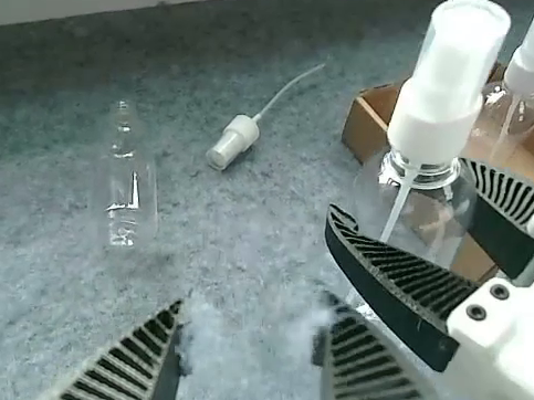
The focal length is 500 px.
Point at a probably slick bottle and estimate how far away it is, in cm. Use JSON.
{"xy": [414, 190], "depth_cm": 16.4}
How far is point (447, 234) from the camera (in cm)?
17.4
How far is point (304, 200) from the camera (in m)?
0.354
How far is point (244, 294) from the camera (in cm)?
30.4
